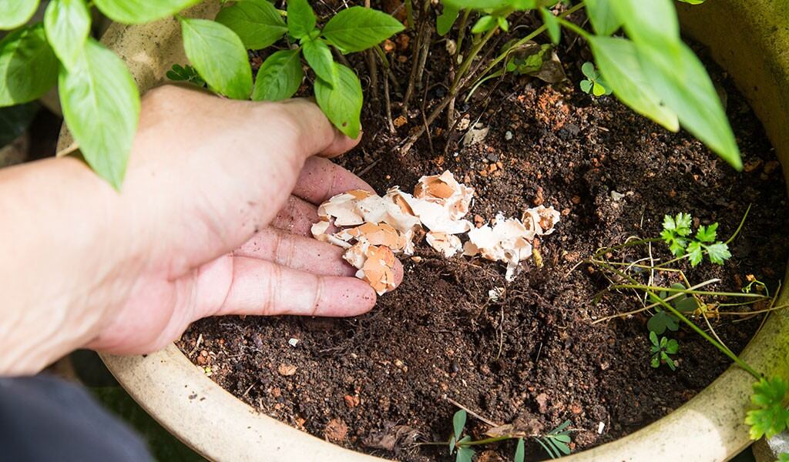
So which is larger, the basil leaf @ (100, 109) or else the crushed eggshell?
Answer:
I'd go with the crushed eggshell.
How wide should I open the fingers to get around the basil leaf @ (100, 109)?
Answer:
Approximately 2.5 centimetres.
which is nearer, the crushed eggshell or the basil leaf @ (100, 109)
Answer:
The basil leaf is nearer the lens.
